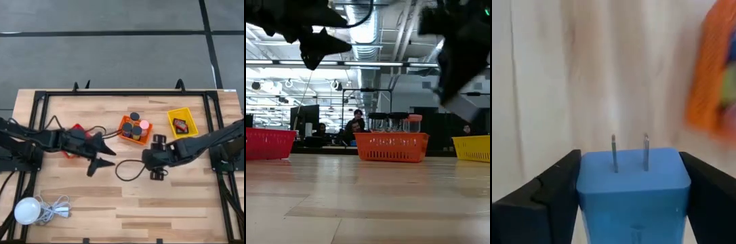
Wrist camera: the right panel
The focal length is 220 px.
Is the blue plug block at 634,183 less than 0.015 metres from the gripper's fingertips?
no
